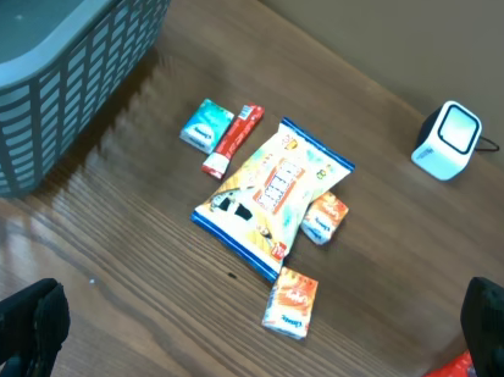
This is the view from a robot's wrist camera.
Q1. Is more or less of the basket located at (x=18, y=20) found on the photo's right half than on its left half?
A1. less

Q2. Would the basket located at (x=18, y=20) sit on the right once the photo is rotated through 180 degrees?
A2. yes

